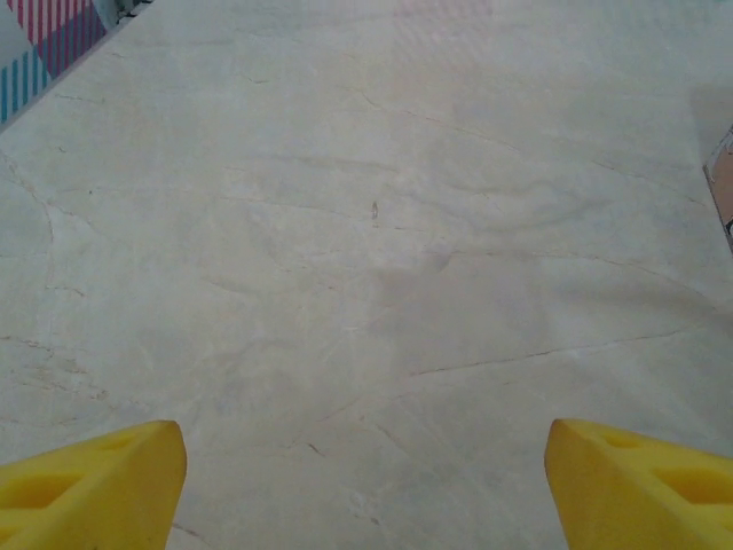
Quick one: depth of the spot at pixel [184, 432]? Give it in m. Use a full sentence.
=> The distance between the lens and the spot at pixel [184, 432] is 0.145 m.
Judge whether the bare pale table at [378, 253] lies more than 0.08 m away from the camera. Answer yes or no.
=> yes
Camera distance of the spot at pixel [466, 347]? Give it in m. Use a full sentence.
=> The camera's distance to the spot at pixel [466, 347] comes out to 0.161 m.
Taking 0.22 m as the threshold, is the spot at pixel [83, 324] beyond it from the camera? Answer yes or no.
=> no
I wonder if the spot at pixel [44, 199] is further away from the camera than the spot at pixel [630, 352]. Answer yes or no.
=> yes
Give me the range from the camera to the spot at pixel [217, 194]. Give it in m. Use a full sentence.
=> From the viewpoint of this photo, the spot at pixel [217, 194] is 0.217 m away.
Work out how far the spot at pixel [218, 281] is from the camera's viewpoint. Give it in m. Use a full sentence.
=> Relative to the camera, the spot at pixel [218, 281] sits at a depth of 0.184 m.
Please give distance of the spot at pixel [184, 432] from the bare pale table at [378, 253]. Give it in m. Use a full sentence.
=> The straight-line distance between the spot at pixel [184, 432] and the bare pale table at [378, 253] is 0.099 m.
